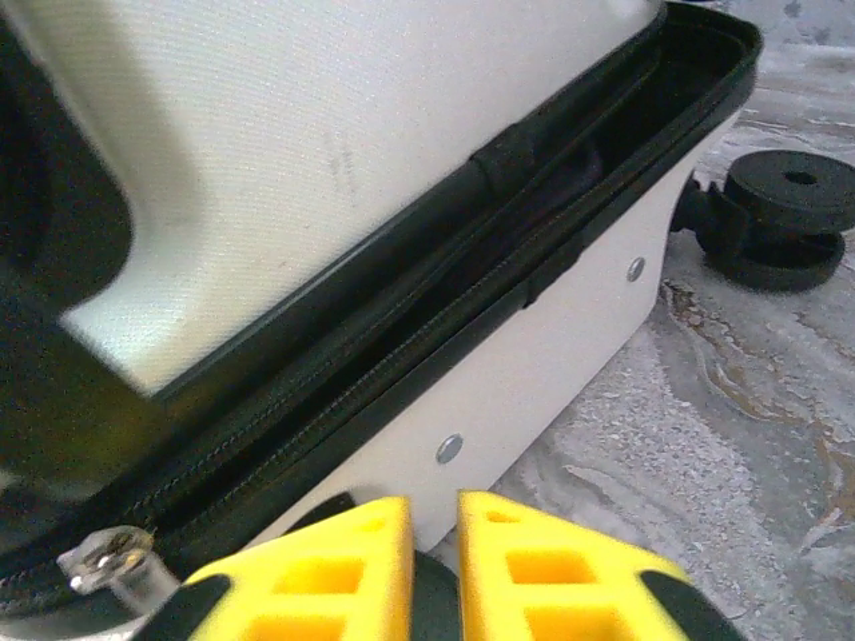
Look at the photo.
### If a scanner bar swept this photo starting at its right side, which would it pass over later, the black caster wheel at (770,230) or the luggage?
the luggage

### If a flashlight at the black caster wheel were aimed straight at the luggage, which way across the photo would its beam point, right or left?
left

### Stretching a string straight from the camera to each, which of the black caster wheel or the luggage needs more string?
the black caster wheel

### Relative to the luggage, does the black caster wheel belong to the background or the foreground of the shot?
the background

